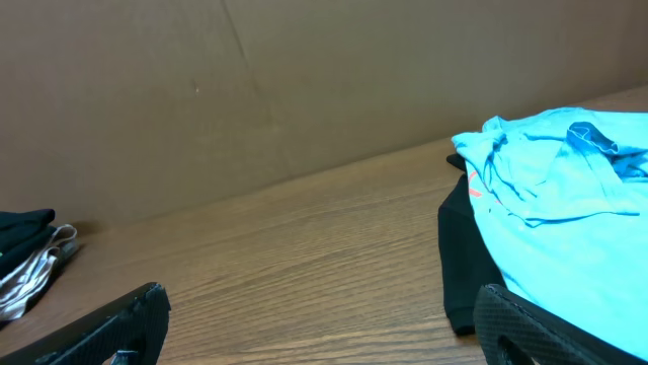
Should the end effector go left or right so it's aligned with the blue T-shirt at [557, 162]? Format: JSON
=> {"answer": "right"}
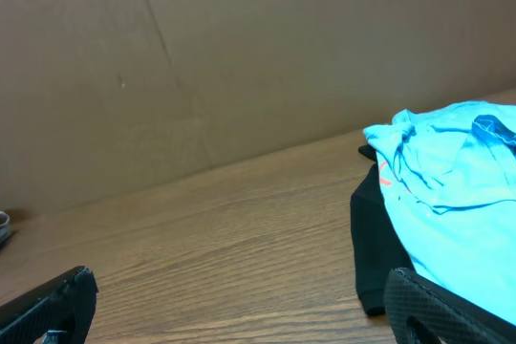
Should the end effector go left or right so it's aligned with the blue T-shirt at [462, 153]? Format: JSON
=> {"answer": "right"}
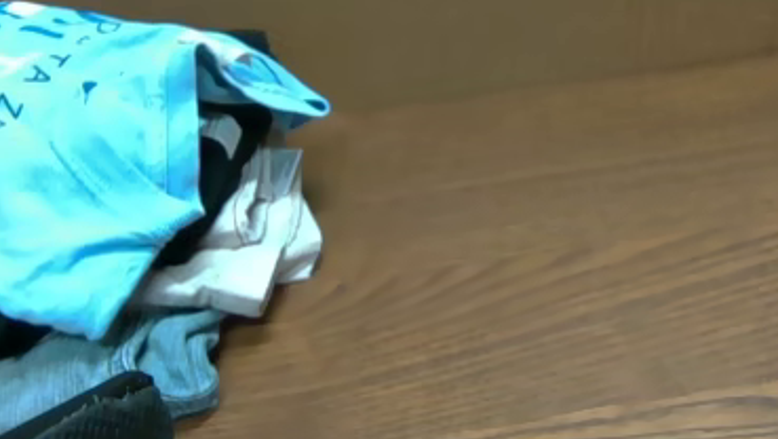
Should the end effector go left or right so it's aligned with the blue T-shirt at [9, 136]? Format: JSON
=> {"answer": "left"}
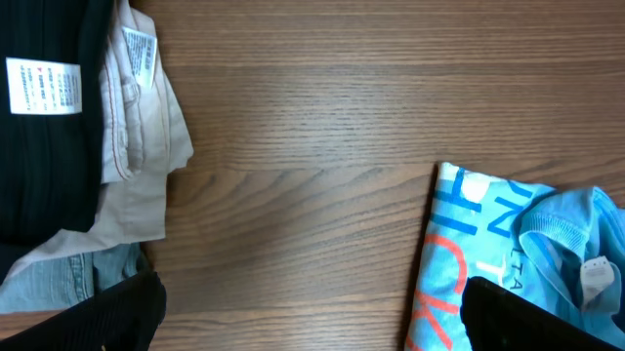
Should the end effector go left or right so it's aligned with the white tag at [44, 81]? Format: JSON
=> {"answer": "left"}
